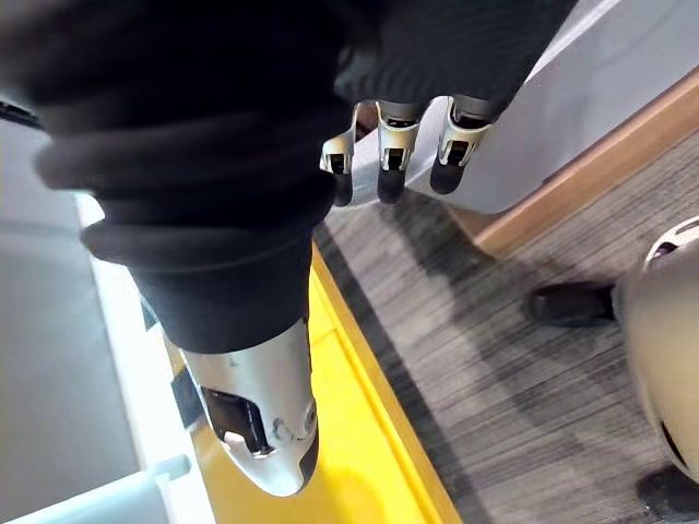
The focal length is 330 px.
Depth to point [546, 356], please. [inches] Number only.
20.8
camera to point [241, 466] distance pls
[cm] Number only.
7.6
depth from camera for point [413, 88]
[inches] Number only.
2.6
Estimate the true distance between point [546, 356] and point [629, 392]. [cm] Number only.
11.0
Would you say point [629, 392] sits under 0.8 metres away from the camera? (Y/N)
Y
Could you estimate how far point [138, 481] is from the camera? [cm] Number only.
77.5
